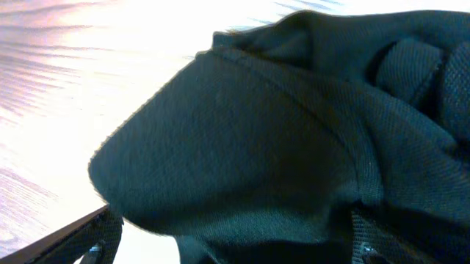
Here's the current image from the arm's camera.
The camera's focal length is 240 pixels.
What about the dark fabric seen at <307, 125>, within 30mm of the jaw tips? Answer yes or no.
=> No.
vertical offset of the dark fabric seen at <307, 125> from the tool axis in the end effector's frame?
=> Up: 35mm.
